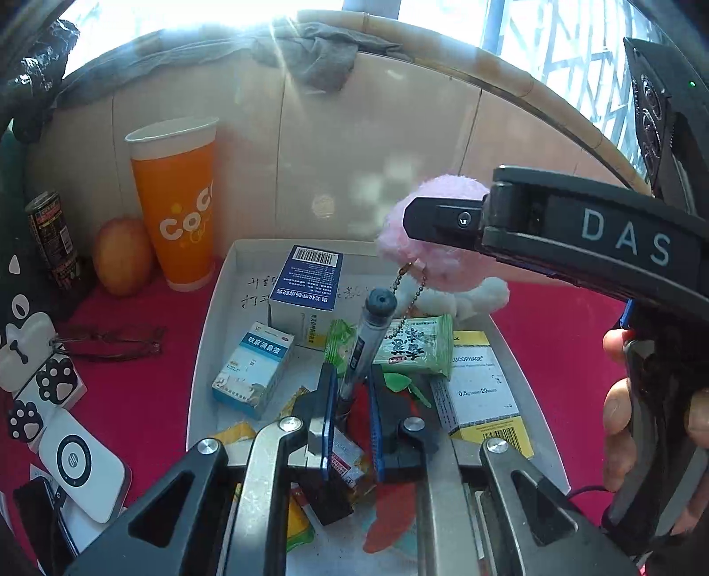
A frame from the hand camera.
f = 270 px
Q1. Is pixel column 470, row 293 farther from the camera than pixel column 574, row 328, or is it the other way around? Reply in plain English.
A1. Looking at pixel column 470, row 293 and pixel column 574, row 328, the one further back is pixel column 574, row 328.

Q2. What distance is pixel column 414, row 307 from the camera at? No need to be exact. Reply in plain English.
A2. The picture puts pixel column 414, row 307 at a depth of 8 in.

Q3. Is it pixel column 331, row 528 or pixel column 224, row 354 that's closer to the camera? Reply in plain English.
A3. Comparing pixel column 331, row 528 with pixel column 224, row 354, the nearer to the camera is pixel column 331, row 528.

